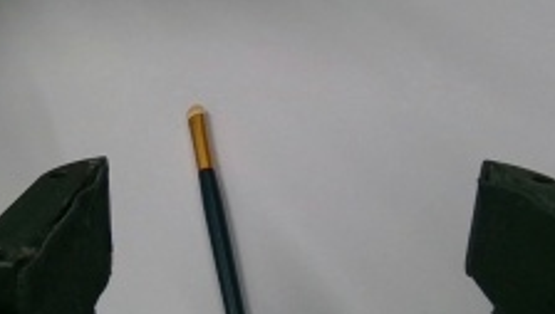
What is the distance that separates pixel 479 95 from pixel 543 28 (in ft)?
0.18

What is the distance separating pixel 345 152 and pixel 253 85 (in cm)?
6.3

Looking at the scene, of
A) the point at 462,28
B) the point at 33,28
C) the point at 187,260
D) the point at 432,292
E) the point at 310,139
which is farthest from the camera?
the point at 33,28

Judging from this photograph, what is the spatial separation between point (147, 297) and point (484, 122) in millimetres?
153

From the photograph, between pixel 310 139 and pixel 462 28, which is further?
pixel 462 28

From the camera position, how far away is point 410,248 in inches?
7.73

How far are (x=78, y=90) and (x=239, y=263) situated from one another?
0.15 m

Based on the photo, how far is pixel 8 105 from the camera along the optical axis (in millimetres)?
288

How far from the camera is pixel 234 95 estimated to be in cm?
26.3

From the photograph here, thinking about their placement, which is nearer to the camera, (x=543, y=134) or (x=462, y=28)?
(x=543, y=134)

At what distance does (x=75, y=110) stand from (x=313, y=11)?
5.48 inches

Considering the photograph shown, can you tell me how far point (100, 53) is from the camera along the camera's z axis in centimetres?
30.4

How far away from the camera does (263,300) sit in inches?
7.53

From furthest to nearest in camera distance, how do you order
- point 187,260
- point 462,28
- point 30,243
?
point 462,28, point 187,260, point 30,243

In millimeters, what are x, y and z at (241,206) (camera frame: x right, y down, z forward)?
(-15, 20, 219)

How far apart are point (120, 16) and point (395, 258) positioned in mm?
229

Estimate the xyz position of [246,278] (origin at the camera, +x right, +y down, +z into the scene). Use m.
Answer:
(-0.012, 0.045, 0.198)

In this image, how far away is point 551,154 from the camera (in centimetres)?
21.4

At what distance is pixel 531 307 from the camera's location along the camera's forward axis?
8.7 centimetres

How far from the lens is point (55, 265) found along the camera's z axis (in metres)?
0.07

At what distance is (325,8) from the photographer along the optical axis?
0.975 feet

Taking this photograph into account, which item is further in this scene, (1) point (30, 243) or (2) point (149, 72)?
(2) point (149, 72)

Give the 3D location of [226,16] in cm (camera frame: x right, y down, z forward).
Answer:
(-3.0, -8.1, 30.8)
